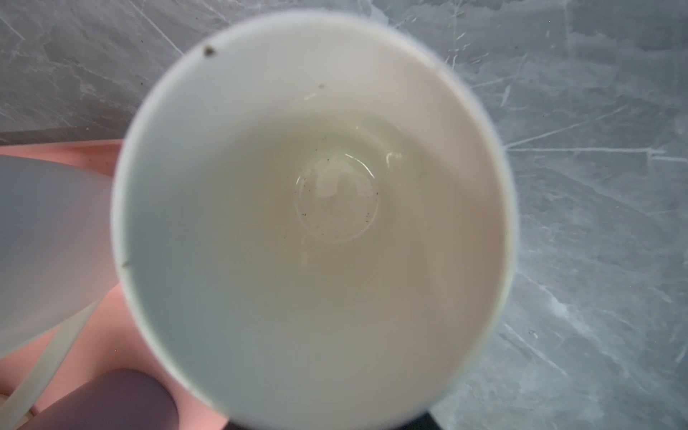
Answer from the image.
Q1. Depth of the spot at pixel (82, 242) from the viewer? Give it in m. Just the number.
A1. 0.110

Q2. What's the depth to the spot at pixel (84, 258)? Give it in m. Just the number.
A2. 0.111

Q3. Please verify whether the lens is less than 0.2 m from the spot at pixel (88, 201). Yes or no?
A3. yes

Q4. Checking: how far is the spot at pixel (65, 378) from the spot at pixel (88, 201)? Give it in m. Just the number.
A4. 0.170

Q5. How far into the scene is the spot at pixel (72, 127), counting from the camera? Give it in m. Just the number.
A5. 0.162

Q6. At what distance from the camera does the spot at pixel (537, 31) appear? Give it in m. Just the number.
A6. 0.135

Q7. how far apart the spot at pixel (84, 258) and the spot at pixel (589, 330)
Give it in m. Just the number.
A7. 0.286

